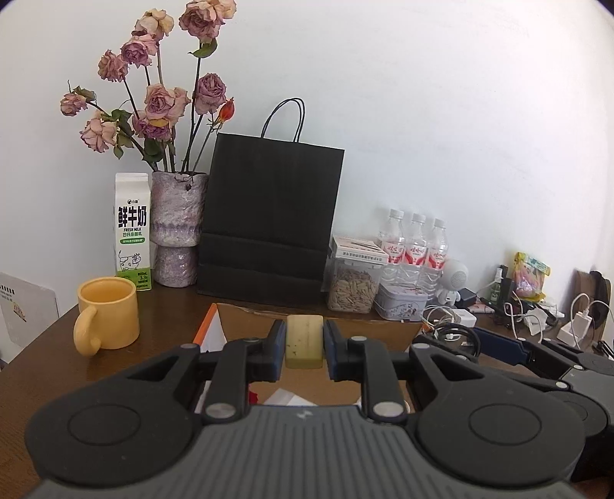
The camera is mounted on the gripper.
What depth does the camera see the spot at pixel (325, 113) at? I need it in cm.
60.1 cm
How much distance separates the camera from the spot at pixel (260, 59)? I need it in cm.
55.4 cm
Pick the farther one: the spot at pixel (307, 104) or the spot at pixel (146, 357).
the spot at pixel (307, 104)
